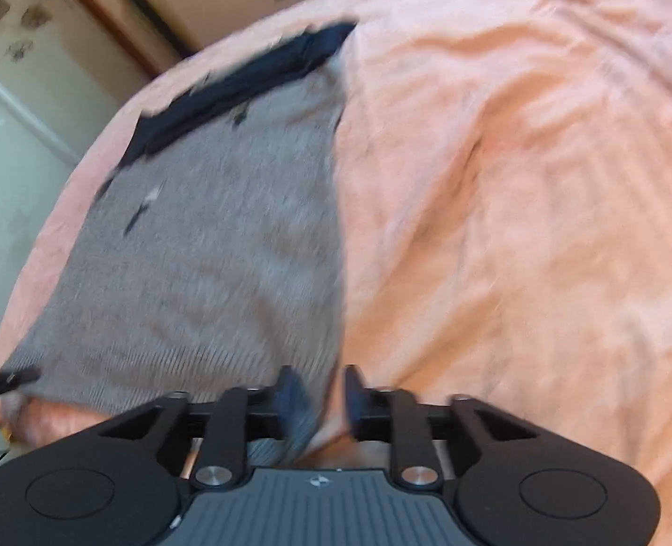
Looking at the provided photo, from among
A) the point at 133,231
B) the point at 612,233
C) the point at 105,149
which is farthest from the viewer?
the point at 105,149

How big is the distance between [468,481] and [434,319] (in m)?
0.11

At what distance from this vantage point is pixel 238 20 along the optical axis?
1.22 meters

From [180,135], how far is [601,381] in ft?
1.66

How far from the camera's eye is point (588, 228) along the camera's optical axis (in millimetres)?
143

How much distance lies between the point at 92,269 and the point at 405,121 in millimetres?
374

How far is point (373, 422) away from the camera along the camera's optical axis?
8.7 cm

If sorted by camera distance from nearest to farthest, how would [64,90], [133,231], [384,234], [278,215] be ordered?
[384,234]
[278,215]
[133,231]
[64,90]

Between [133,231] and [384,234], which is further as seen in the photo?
[133,231]

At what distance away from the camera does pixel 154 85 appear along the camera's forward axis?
0.76 metres

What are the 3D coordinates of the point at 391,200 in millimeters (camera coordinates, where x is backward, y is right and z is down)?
(-204, 33, -43)

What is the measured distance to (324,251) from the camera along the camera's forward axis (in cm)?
20.6

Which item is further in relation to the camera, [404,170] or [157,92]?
[157,92]

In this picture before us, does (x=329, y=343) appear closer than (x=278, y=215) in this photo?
Yes

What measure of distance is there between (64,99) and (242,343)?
1.41 metres

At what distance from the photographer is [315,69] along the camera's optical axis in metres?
0.35

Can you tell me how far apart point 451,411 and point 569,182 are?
0.15 metres

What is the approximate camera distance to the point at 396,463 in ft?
0.20

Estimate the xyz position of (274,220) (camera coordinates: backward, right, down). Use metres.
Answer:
(-0.240, -0.043, -0.037)

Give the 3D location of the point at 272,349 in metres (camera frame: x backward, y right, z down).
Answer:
(-0.185, -0.034, 0.041)

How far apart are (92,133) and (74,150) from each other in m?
0.15

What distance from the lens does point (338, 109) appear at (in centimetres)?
28.1

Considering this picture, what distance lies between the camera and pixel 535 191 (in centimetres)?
16.7
